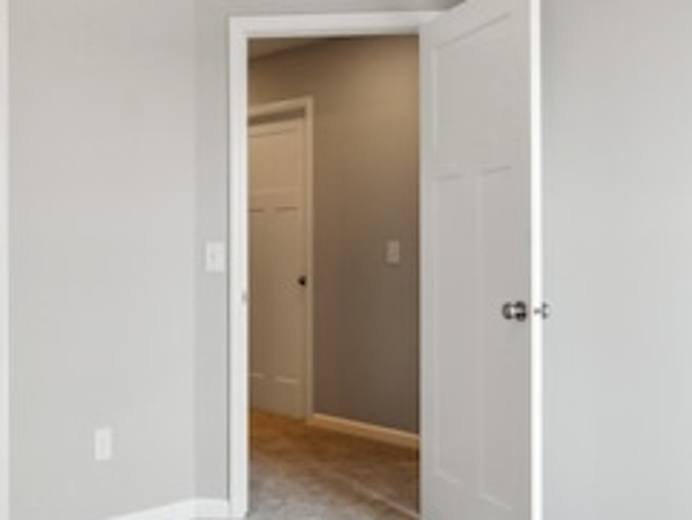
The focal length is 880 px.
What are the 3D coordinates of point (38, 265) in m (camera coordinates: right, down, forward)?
(-1.12, 0.02, 3.04)

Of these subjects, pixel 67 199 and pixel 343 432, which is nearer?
pixel 67 199

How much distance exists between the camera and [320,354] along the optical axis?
5.76m

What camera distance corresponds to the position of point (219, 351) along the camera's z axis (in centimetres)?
363

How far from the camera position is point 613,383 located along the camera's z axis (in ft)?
10.1

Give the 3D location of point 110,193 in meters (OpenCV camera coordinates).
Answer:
(-0.91, -0.26, 3.28)

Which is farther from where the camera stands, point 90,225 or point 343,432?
point 343,432

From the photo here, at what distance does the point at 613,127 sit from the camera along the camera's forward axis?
3.07 metres

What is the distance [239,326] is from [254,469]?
3.76 ft

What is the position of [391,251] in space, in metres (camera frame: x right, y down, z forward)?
(0.24, -0.05, 5.36)

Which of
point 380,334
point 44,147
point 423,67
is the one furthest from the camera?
point 380,334

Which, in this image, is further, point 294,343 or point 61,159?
point 294,343

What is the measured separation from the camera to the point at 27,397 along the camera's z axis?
301 cm

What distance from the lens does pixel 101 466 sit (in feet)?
10.7

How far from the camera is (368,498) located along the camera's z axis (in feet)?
13.3

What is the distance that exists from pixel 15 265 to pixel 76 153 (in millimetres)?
490

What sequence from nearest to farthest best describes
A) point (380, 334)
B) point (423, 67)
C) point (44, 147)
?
point (44, 147)
point (423, 67)
point (380, 334)

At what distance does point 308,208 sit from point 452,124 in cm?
248

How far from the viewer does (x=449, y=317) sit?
11.3ft

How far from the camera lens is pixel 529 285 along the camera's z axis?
2.98 m

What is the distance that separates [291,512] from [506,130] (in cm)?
182

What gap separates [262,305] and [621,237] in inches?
134

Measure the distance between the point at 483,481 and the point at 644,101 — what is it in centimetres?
137
